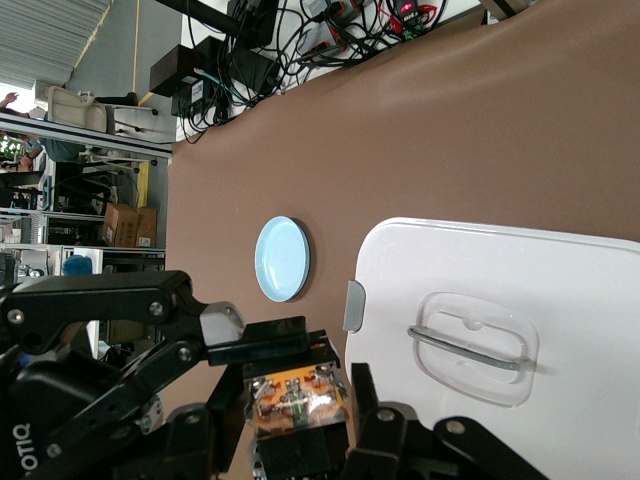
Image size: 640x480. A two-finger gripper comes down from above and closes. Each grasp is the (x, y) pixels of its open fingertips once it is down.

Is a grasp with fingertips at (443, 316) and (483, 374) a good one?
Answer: Yes

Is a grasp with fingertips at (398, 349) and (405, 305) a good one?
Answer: No

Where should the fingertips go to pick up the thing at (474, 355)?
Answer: [[460, 358], [465, 329]]

